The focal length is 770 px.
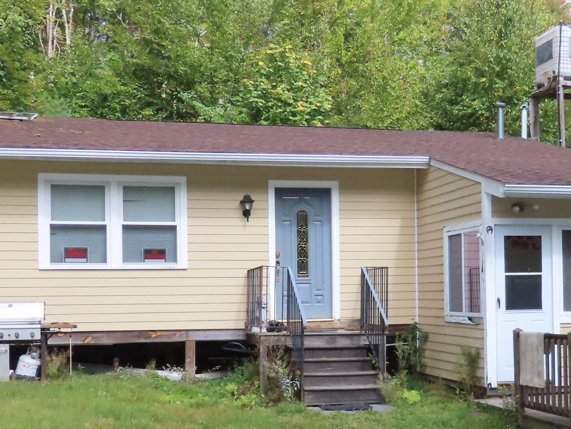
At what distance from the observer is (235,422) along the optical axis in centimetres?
799

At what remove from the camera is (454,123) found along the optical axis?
79.2 ft

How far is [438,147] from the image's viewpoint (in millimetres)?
12456

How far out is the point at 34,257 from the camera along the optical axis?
11048mm

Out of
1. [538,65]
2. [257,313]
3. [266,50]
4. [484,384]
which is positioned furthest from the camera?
[266,50]

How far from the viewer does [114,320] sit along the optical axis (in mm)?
11125

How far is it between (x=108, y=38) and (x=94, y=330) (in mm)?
16365

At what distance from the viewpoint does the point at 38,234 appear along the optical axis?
11.1m

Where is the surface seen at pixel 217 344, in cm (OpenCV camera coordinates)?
(-106, 207, 1220)

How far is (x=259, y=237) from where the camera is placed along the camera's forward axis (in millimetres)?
11587

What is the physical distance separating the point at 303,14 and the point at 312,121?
409 cm

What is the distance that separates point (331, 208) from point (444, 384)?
3196 millimetres

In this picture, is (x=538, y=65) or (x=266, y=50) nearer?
(x=538, y=65)

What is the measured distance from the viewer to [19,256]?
1101 centimetres

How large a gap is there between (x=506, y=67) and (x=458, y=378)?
15.7m

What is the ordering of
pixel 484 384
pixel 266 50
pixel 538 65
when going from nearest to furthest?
pixel 484 384
pixel 538 65
pixel 266 50

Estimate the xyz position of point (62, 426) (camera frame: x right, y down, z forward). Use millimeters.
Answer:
(-2121, 2030, 7381)

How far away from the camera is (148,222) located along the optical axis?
1135cm

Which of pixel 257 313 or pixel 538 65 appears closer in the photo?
pixel 257 313

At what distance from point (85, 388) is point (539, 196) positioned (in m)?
6.08

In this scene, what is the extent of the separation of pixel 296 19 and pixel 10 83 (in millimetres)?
8135

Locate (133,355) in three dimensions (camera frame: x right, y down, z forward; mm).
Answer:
(-2388, 2255, 12251)
